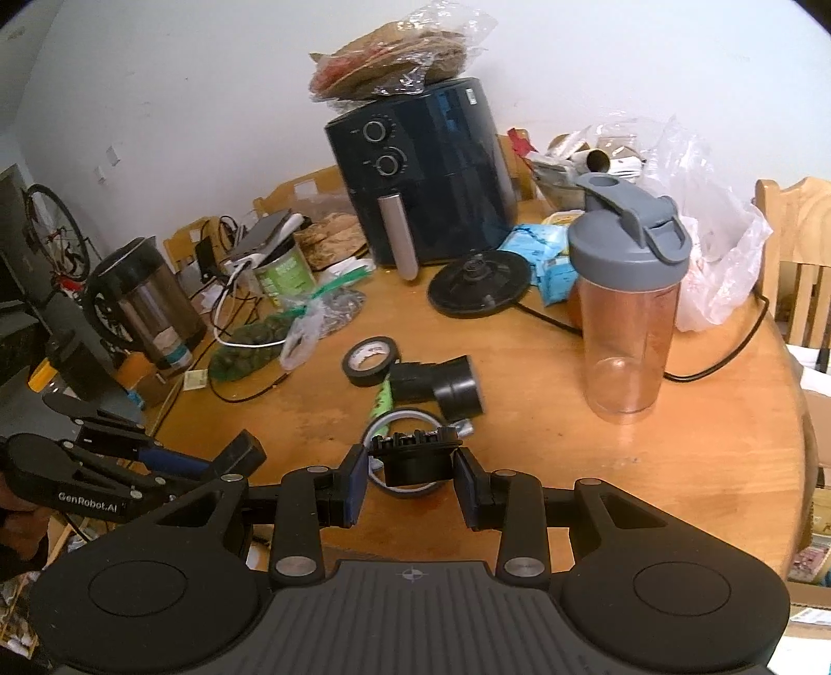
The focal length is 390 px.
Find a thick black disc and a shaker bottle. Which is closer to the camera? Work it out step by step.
Thick black disc: pixel (480, 284), depth: about 51.1 cm
Shaker bottle: pixel (630, 244), depth: about 20.3 cm
Compare the depths: 20.3 < 51.1
Closer to the camera: shaker bottle
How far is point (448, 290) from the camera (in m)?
0.533
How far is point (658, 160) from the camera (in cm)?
34.0
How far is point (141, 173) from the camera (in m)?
1.163
